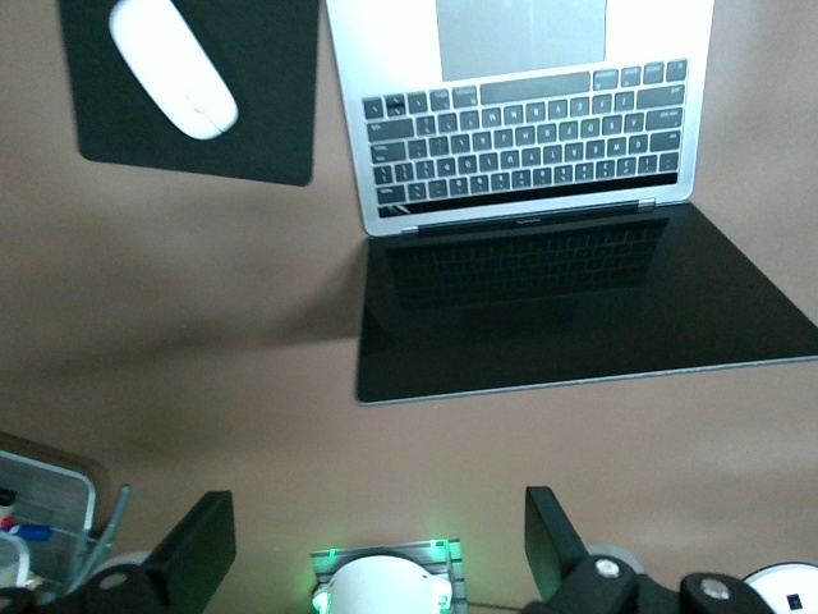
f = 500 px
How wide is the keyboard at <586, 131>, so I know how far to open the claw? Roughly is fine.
~101 mm
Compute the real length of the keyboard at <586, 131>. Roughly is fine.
~273 mm
